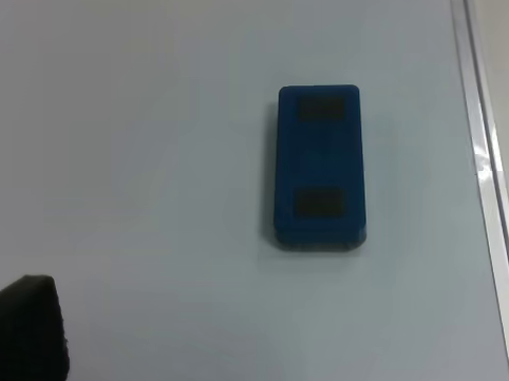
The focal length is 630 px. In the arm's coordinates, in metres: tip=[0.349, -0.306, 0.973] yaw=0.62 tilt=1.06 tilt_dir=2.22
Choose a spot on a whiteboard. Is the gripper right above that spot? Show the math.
Whiteboard: pixel (135, 76)
Spot straight below the gripper: below the image
Error right in the image ≈ -0.144 m
Error up in the image ≈ 0.302 m
Image right, in the arm's axes = (cos(yaw), sin(yaw)) = (cos(0.62), sin(0.62)) = (0.814, 0.581)
Image up, in the arm's axes = (-sin(yaw), cos(yaw)) = (-0.581, 0.814)
Move = error right · image right + error up · image up = -0.144 · (0.814, 0.581) + 0.302 · (-0.581, 0.814) = (-0.293, 0.162) m
Goal = tip + move = (0.349, -0.306) + (-0.293, 0.162) = (0.056, -0.144) m
Distance to move = √((-0.293)² + 0.162²) = 0.335 m
Lined up (within 0.02 m)? 0.335 ≥ 0.02, so no
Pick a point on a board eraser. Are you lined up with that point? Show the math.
Board eraser: pixel (321, 168)
Spot straight below the gripper: below the image
Error right in the image ≈ -0.007 m
Error up in the image ≈ 0.189 m
Image right, in the arm's axes = (cos(yaw), sin(yaw)) = (cos(0.62), sin(0.62)) = (0.814, 0.581)
Image up, in the arm's axes = (-sin(yaw), cos(yaw)) = (-0.581, 0.814)
Move = error right · image right + error up · image up = -0.007 · (0.814, 0.581) + 0.189 · (-0.581, 0.814) = (-0.116, 0.150) m
Goal = tip + move = (0.349, -0.306) + (-0.116, 0.150) = (0.233, -0.156) m
Distance to move = √((-0.116)² + 0.150²) = 0.190 m
Lined up (within 0.02 m)? 0.190 ≥ 0.02, so no
